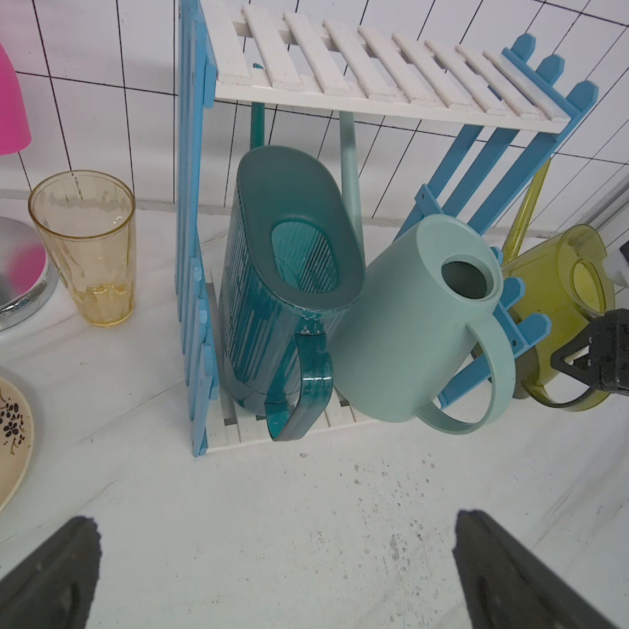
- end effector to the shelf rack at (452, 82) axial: 0.241 m
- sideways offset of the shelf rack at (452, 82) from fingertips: right by 0.136 m
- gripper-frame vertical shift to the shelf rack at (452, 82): up by 0.109 m
